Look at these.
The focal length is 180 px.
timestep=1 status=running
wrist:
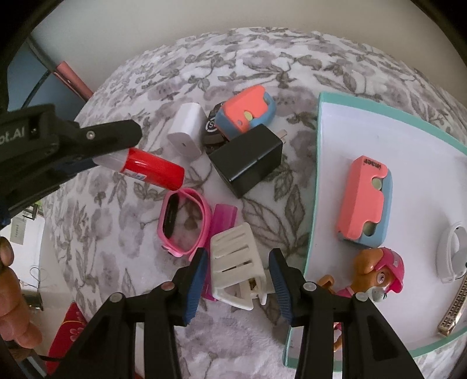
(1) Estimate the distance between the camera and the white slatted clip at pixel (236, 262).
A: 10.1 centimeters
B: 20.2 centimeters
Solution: A: 10.1 centimeters
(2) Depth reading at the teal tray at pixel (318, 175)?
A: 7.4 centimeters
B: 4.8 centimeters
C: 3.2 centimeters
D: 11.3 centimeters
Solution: D: 11.3 centimeters
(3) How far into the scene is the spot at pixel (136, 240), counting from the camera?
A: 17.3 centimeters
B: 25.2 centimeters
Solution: A: 17.3 centimeters
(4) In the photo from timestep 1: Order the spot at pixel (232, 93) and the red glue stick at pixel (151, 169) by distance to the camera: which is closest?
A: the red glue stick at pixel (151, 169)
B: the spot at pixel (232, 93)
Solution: A: the red glue stick at pixel (151, 169)
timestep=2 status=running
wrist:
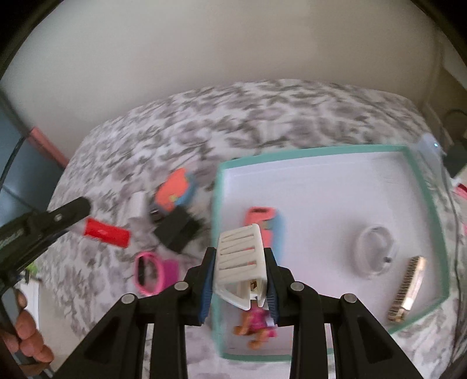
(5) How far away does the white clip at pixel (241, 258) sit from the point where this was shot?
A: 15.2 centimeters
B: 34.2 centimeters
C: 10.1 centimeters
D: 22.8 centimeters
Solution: C: 10.1 centimeters
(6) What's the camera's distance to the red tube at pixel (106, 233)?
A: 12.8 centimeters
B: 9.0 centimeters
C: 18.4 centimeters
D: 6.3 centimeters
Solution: A: 12.8 centimeters
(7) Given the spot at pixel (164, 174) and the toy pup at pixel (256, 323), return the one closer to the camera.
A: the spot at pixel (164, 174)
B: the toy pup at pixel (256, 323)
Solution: B: the toy pup at pixel (256, 323)
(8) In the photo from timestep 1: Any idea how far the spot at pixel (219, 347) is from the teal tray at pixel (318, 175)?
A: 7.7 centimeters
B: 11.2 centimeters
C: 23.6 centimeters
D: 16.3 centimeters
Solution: D: 16.3 centimeters
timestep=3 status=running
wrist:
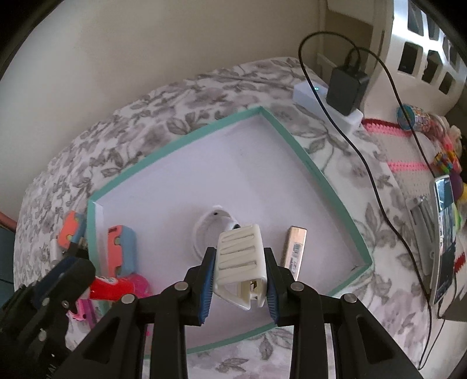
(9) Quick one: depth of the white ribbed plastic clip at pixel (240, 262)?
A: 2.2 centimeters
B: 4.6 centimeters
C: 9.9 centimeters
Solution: C: 9.9 centimeters
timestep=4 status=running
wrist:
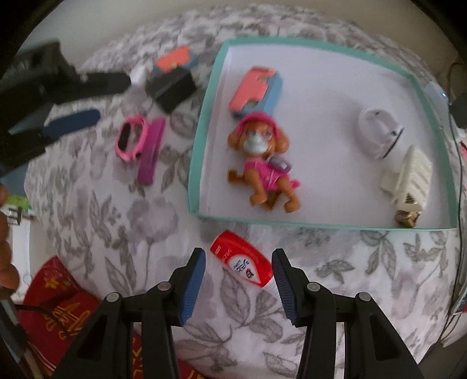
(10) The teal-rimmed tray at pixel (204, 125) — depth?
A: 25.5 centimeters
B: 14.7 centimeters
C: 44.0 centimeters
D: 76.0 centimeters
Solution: B: 14.7 centimeters
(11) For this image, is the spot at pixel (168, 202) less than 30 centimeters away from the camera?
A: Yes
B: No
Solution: A: Yes
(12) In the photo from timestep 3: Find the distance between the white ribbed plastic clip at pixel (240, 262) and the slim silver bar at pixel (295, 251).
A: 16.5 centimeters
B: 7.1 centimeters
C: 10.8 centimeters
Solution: B: 7.1 centimeters
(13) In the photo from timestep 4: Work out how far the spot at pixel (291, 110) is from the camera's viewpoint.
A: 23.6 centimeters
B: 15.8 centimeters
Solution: B: 15.8 centimeters
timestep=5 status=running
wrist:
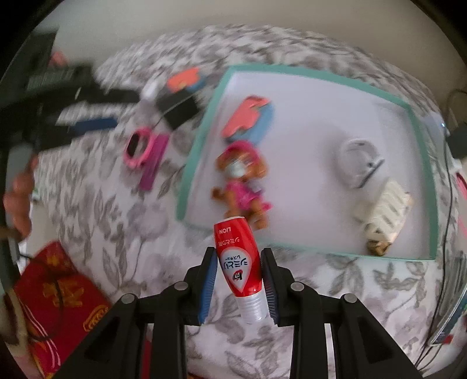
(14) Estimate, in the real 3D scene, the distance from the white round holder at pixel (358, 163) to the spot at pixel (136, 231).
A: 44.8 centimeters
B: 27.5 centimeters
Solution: B: 27.5 centimeters
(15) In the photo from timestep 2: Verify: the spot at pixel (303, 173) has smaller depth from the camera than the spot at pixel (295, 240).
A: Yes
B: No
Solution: B: No
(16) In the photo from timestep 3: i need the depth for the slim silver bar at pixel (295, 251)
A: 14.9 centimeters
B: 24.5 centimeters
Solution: A: 14.9 centimeters
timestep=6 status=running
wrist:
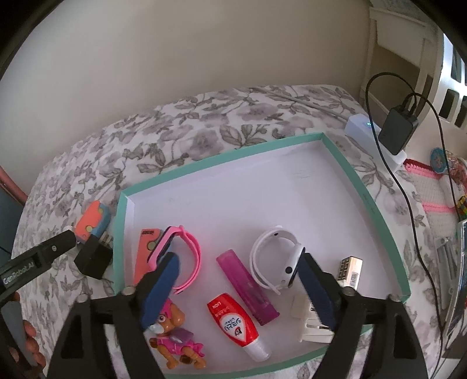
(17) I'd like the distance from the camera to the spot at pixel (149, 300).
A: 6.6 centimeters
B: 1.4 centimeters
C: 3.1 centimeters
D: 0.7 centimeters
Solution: A: 6.6 centimeters
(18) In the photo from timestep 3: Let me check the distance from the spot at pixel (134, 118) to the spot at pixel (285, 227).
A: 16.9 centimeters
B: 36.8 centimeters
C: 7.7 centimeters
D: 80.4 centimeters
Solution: B: 36.8 centimeters
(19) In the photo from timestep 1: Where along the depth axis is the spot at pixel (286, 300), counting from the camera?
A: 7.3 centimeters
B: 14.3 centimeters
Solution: A: 7.3 centimeters
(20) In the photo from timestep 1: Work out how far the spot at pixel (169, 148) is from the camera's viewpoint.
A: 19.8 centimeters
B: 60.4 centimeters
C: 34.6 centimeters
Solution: A: 19.8 centimeters
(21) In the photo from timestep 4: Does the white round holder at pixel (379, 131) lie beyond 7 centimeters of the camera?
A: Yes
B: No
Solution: A: Yes
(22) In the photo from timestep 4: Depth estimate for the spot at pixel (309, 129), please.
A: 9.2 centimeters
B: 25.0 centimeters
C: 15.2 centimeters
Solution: C: 15.2 centimeters
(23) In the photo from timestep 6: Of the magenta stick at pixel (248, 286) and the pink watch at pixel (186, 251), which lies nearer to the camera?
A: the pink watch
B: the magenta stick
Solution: B: the magenta stick
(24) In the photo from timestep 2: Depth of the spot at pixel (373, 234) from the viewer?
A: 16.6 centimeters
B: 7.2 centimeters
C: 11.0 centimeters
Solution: A: 16.6 centimeters
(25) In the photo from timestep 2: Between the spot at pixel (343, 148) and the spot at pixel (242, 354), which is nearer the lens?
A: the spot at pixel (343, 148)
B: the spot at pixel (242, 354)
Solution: B: the spot at pixel (242, 354)
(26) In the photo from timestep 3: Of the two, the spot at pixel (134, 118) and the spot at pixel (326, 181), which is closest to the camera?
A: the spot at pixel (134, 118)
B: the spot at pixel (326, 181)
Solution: B: the spot at pixel (326, 181)
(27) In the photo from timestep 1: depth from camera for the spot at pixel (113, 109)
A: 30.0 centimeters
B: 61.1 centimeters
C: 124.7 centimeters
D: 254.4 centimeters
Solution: A: 30.0 centimeters
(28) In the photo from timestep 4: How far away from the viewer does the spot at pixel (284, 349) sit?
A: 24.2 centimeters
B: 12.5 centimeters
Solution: B: 12.5 centimeters
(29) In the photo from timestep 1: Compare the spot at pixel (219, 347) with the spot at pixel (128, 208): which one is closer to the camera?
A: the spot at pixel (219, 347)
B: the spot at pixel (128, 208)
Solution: A: the spot at pixel (219, 347)
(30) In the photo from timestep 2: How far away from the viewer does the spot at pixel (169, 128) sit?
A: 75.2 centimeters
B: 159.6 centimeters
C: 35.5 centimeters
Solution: C: 35.5 centimeters
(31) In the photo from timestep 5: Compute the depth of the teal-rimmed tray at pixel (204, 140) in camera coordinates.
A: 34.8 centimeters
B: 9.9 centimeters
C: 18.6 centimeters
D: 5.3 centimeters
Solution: C: 18.6 centimeters
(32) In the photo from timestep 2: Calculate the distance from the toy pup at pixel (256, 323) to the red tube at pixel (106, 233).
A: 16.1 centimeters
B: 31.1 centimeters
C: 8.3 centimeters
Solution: A: 16.1 centimeters
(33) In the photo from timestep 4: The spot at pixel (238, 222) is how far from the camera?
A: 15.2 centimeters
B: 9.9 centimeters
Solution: A: 15.2 centimeters
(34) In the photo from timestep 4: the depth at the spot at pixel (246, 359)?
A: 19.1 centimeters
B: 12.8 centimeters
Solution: B: 12.8 centimeters
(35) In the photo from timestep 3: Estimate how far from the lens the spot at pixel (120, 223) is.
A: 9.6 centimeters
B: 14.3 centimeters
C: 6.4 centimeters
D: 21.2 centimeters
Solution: D: 21.2 centimeters
